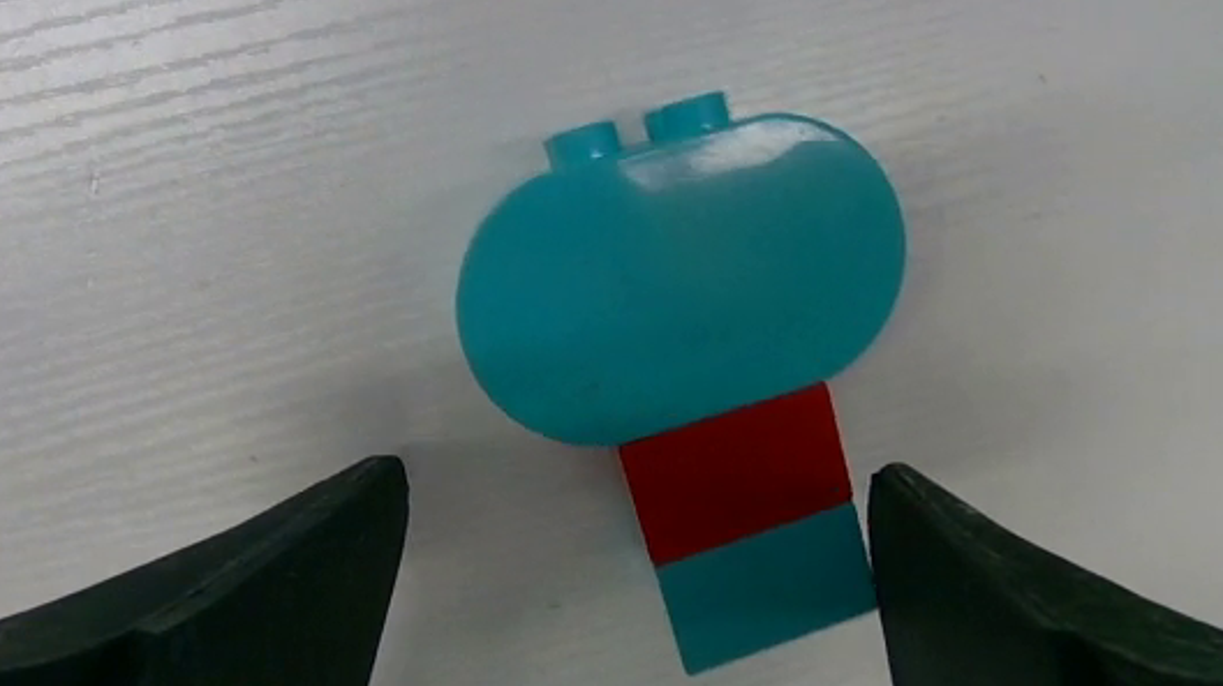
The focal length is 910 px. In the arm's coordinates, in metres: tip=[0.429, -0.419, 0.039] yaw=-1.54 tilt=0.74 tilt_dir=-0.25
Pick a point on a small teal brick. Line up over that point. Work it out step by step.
Small teal brick: at (761, 592)
Going straight down, the gripper lands at: (630, 479)
Offset right in the picture ≈ 0.015 m
Offset up in the picture ≈ -0.011 m
Picture right, in the arm's axes = (cos(yaw), sin(yaw)) = (cos(-1.54), sin(-1.54)) = (0.031, -1.000)
Picture up, in the arm's axes = (-sin(yaw), cos(yaw)) = (1.000, 0.031)
Move = offset right × picture right + offset up × picture up = 0.015 × (0.031, -1.000) + (-0.011) × (1.000, 0.031) = (-0.011, -0.015) m
Goal = tip + move = (0.429, -0.419) + (-0.011, -0.015) = (0.418, -0.434) m
Length of the move = √((-0.011)² + (-0.015)²) = 0.019 m
Lined up before moving (within 0.02 m)? 0.019 < 0.02, so yes
